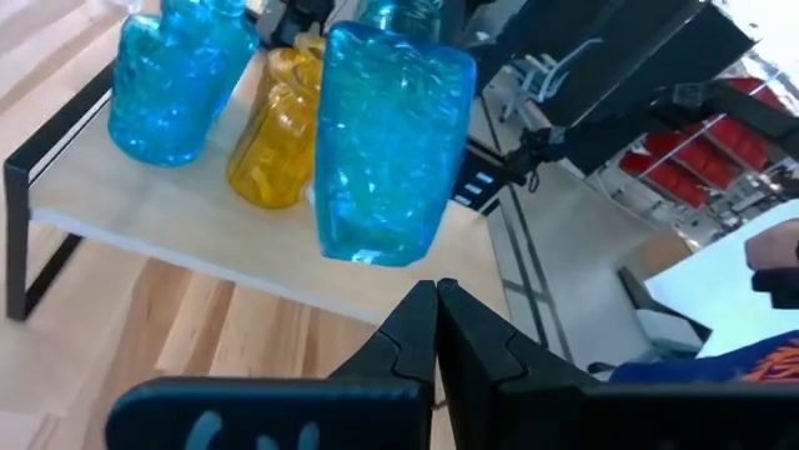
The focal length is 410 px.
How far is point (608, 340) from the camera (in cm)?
251.9
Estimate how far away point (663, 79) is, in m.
3.486
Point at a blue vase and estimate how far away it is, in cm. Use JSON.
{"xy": [187, 49], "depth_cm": 25.9}
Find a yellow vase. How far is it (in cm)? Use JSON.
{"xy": [270, 164], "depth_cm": 30.6}
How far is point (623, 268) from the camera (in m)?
3.372
